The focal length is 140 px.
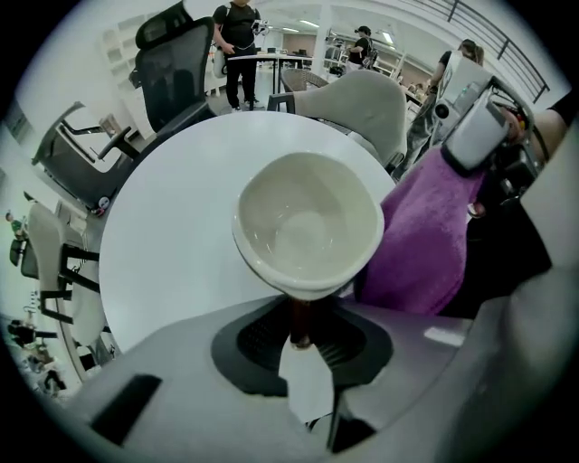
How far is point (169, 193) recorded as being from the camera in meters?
0.175

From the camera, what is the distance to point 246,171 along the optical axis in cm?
19.6
